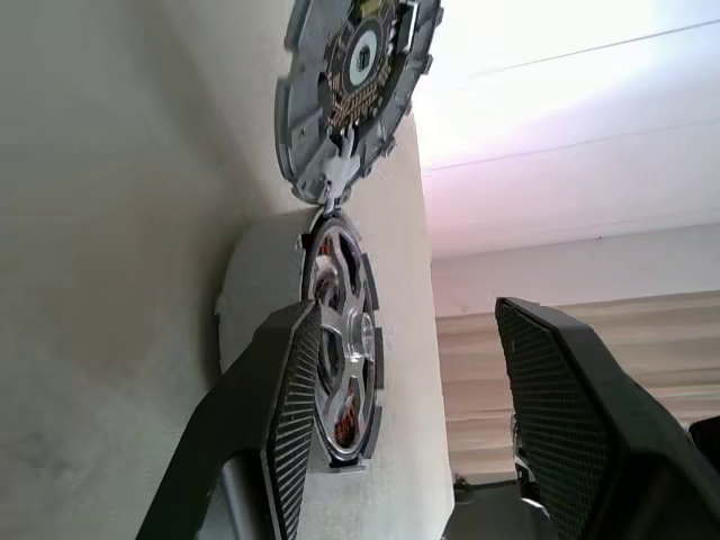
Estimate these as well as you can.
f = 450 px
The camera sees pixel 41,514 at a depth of 7.6 centimetres.
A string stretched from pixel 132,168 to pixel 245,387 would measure 6.8 centimetres.
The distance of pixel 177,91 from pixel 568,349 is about 12.3 centimetres.
